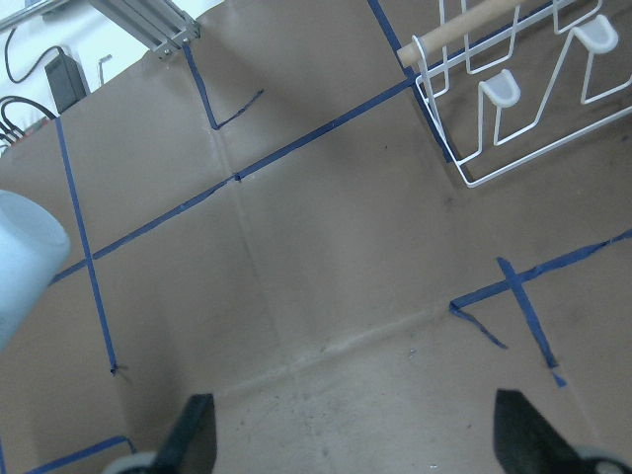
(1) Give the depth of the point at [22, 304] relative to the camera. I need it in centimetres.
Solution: Roughly 28cm.
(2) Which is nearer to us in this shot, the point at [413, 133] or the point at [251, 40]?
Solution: The closer one is the point at [413, 133].
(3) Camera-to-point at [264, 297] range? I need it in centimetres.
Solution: I'd say 53cm.
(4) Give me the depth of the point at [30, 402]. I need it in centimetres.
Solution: The point at [30, 402] sits about 64cm away.
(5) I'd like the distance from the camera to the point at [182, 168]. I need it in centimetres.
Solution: That's 60cm.
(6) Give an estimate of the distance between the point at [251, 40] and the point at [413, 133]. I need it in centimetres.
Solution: Estimated: 25cm.
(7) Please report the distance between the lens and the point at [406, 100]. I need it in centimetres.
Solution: Roughly 50cm.
